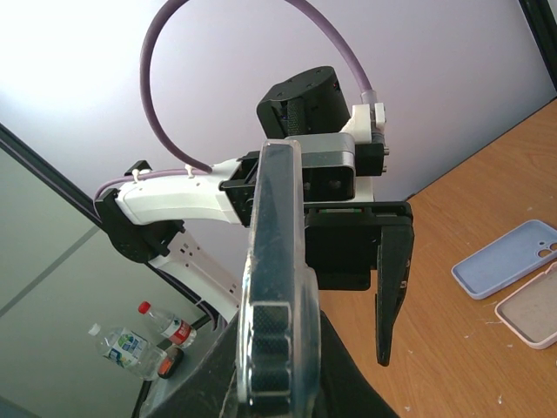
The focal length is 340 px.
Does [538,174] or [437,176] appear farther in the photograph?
[437,176]

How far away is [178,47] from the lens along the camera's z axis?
68.2 centimetres

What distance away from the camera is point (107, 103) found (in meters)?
0.720

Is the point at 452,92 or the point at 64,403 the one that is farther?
the point at 64,403

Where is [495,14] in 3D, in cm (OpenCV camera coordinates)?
(44.9, -39.8, 69.6)

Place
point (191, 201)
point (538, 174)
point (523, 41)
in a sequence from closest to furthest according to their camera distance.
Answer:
1. point (191, 201)
2. point (538, 174)
3. point (523, 41)

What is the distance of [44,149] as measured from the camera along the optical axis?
75.4 centimetres

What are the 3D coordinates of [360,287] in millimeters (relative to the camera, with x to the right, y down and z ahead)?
(63, 61, 259)

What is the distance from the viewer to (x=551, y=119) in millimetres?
667

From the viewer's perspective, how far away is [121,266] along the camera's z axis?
1064 millimetres

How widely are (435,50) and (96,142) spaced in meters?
0.768

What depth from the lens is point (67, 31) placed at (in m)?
0.657

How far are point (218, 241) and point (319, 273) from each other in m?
0.676

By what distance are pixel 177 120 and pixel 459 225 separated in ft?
2.015

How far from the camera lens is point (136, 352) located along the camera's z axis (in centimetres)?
92.5

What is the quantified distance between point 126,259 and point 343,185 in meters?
1.005

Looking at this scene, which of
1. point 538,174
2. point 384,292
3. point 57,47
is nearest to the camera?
point 384,292

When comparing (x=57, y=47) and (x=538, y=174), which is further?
(x=57, y=47)

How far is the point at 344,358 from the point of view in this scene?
0.066 metres

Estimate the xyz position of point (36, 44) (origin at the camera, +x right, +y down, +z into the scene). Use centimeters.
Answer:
(-47.5, -32.0, 66.3)

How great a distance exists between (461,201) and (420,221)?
0.283 feet

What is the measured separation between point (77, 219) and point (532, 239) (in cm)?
108.7

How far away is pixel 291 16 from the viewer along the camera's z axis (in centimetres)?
67.2
